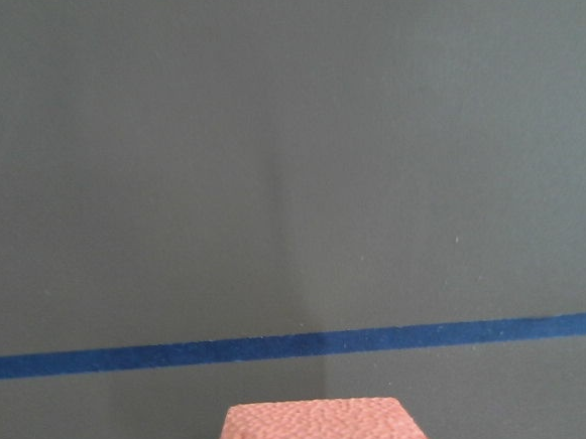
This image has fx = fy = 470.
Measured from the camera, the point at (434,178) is 21 centimetres away.
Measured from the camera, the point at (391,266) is 21 centimetres away.
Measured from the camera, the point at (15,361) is 20 centimetres away.
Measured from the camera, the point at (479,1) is 22 centimetres away.
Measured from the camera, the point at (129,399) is 20 centimetres away.
